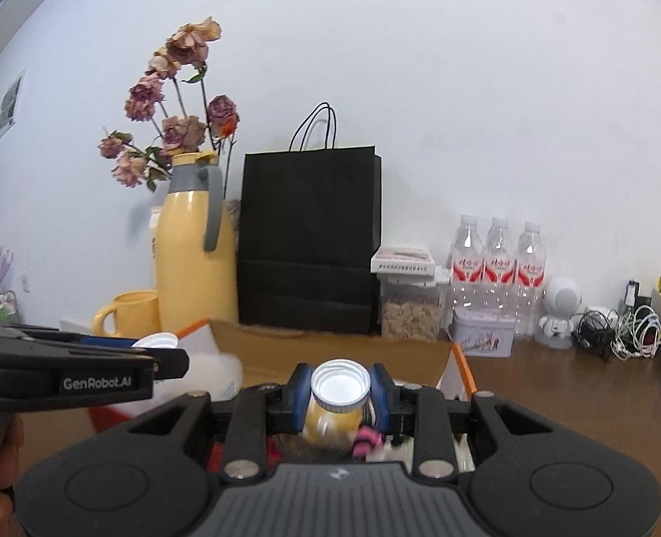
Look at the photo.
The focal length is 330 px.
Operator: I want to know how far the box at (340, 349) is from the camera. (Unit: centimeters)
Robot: 39.2
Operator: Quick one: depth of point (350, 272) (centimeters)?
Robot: 54.9
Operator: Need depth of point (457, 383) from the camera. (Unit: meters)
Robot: 0.297
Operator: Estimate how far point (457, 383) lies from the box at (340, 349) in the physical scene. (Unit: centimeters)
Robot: 14.9
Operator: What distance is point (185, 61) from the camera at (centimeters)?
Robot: 40.0
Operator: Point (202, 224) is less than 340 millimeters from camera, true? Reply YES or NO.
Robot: NO.
